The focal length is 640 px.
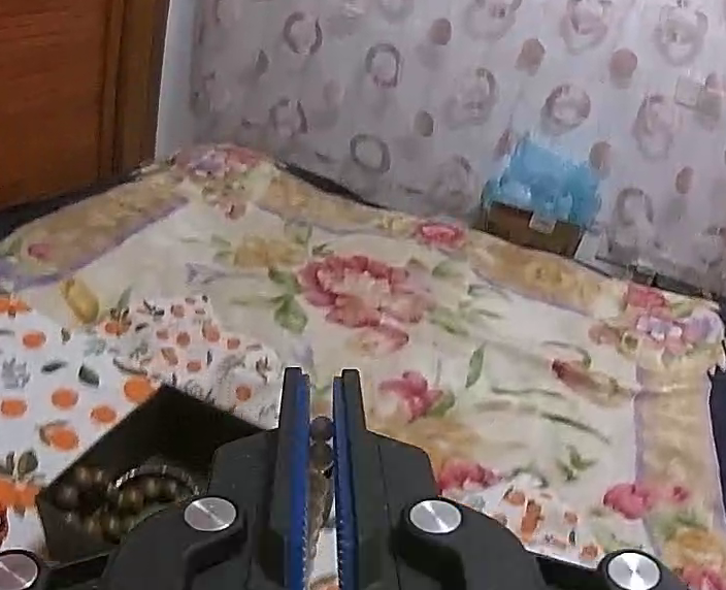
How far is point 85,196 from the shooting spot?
1245mm

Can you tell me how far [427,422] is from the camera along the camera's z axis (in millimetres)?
925

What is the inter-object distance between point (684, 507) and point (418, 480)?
933 mm

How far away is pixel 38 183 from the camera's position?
122.4cm

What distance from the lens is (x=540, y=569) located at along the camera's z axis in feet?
0.26

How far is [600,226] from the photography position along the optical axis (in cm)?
205.6

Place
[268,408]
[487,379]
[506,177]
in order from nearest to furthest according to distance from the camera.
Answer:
1. [268,408]
2. [487,379]
3. [506,177]

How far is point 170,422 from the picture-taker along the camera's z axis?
0.40 meters

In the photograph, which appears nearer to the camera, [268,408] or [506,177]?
[268,408]

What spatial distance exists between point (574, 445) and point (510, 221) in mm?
1129

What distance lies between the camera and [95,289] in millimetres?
992

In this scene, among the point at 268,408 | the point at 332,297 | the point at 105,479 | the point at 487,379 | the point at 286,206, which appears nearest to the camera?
the point at 105,479

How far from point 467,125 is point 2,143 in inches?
59.34

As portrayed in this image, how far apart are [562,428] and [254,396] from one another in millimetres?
493

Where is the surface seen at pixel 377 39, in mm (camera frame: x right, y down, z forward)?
(59, -873, 2060)

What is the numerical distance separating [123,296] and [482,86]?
147.3 cm

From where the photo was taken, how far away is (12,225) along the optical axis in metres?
1.05

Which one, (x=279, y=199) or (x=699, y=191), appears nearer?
(x=279, y=199)

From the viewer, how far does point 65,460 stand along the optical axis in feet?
1.28

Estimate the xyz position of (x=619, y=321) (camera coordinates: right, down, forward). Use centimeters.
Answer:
(55.6, 6.5, 130.3)

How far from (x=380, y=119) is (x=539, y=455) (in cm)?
155.4

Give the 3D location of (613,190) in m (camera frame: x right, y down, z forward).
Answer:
(0.849, -0.337, 2.011)

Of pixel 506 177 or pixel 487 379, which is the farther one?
pixel 506 177
